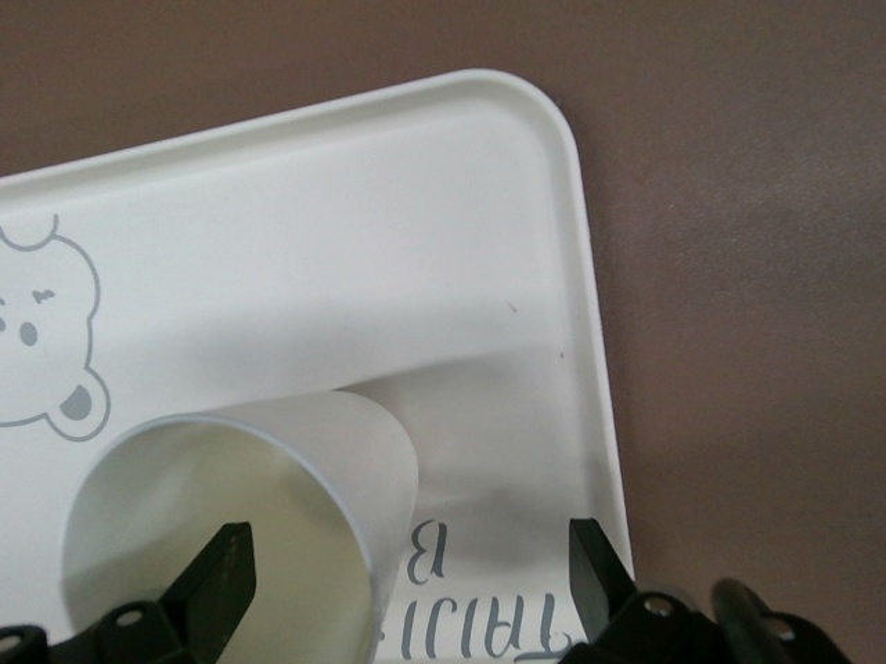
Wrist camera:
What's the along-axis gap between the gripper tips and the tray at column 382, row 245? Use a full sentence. The fingertips would draw even with the tray at column 382, row 245 after a forward move of 0.034 metres.
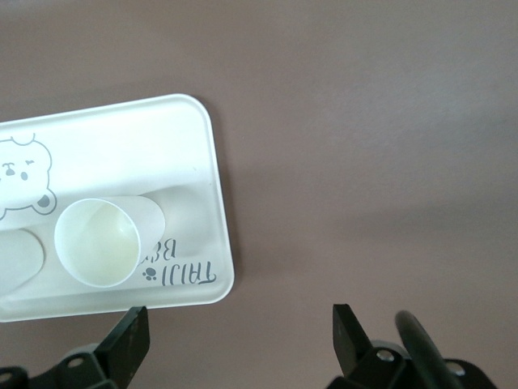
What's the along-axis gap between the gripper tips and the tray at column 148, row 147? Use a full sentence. The fingertips would draw even with the tray at column 148, row 147 after a forward move of 0.176 metres.
